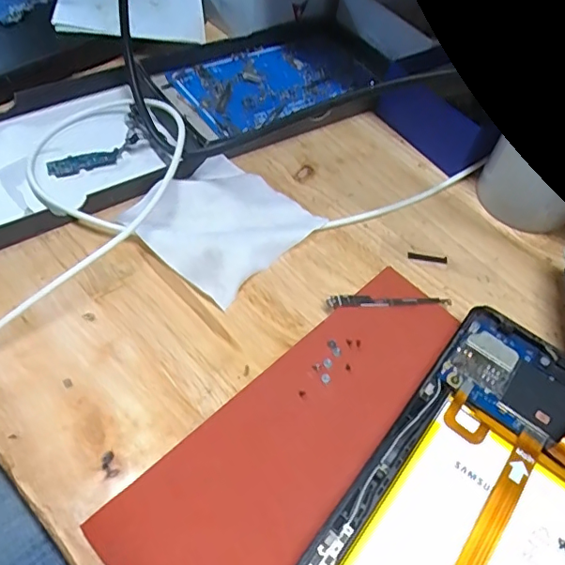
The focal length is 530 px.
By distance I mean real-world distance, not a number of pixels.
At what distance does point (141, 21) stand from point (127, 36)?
0.013m

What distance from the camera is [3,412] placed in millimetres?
235

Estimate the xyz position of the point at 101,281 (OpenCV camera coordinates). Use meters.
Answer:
(-0.094, -0.001, 0.278)

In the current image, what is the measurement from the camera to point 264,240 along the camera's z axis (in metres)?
0.301

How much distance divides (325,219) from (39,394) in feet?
0.583

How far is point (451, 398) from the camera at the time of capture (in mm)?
247

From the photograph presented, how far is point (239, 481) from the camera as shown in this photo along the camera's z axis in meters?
0.217

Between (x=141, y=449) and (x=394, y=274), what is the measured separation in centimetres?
15.9

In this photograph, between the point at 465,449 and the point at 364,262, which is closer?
the point at 465,449

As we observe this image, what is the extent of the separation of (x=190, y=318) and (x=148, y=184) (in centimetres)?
9.1

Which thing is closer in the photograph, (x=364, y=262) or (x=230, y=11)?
(x=364, y=262)

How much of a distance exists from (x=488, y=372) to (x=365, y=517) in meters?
0.095

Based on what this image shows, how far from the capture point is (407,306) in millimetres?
281

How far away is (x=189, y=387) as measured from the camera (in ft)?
0.810

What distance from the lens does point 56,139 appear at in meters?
0.335

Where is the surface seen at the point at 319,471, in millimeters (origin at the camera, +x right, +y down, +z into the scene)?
(16, 80, 225)

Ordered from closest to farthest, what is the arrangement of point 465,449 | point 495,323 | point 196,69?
point 465,449 < point 495,323 < point 196,69

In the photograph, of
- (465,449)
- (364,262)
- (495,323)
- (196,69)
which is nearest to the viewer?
(465,449)

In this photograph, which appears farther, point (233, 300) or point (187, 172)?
point (187, 172)

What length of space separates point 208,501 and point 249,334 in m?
0.083

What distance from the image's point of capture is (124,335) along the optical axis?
0.861ft

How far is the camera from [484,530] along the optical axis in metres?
0.213

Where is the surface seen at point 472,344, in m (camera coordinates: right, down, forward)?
(0.095, 0.031, 0.265)
